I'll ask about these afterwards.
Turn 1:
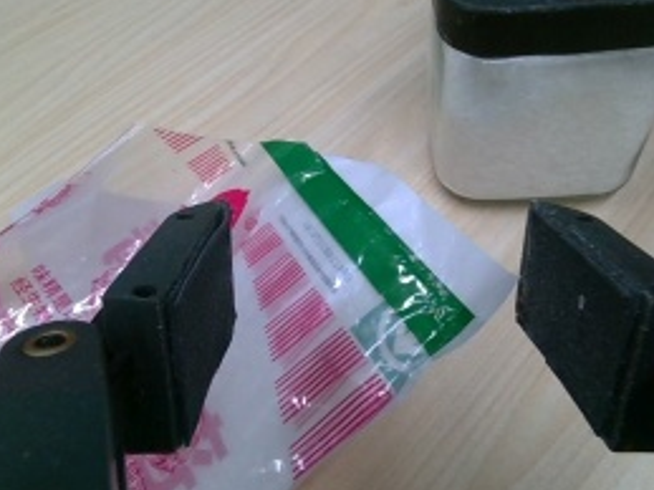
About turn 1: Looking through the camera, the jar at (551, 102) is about 164 millimetres away.
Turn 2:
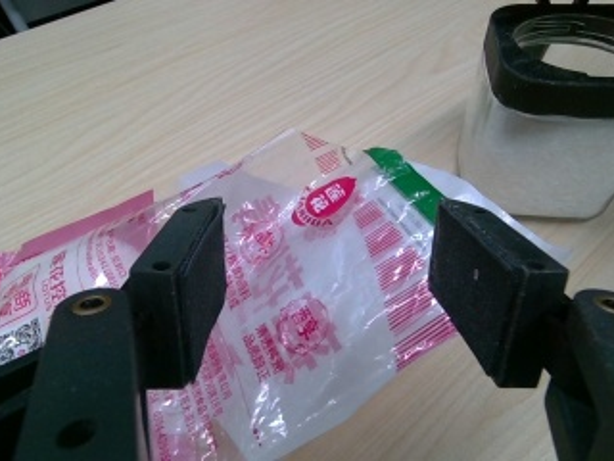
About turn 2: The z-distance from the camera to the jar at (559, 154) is 186 millimetres.
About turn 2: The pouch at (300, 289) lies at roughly 153 millimetres from the camera.
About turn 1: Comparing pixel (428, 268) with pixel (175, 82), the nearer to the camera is pixel (428, 268).
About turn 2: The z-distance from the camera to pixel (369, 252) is 148 millimetres.
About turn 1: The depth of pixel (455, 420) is 161 millimetres.
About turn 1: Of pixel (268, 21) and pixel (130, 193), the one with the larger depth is pixel (268, 21).
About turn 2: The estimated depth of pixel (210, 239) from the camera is 91 millimetres.
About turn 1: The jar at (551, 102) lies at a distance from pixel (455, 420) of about 100 millimetres.
